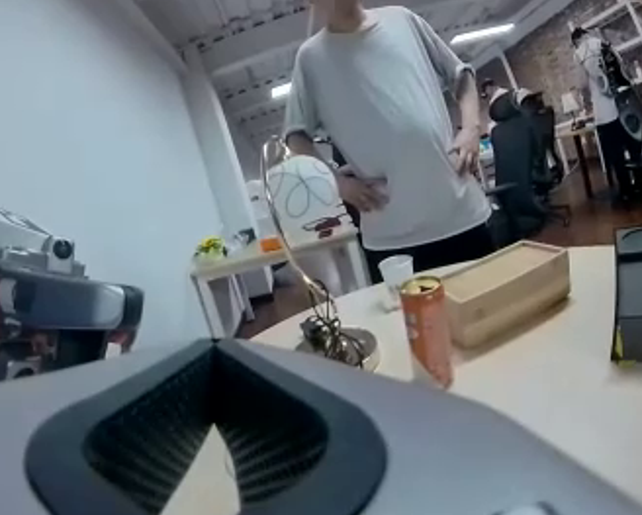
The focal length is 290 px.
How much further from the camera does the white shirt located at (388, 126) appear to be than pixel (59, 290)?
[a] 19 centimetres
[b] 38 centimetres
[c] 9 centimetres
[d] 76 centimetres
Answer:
[d]
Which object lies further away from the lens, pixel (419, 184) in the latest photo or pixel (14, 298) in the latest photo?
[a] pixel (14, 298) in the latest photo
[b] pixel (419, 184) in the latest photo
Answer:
[b]
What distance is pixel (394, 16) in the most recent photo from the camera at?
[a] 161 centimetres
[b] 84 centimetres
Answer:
[b]
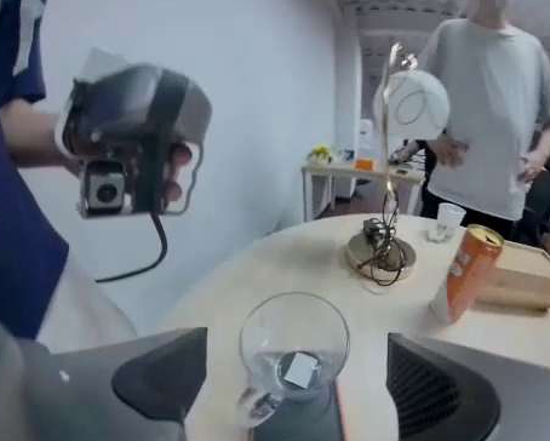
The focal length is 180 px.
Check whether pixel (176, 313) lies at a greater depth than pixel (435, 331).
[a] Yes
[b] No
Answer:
[a]
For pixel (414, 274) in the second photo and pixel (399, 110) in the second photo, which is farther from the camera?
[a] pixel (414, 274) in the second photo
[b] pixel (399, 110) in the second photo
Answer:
[a]
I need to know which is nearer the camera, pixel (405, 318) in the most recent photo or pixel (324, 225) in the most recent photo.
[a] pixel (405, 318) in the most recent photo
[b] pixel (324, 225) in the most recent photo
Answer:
[a]
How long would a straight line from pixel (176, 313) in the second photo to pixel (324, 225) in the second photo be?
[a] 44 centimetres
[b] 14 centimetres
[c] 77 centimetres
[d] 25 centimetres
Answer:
[a]
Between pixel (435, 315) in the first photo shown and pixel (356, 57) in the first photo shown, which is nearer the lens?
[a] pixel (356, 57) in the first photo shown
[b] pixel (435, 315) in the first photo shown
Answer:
[b]
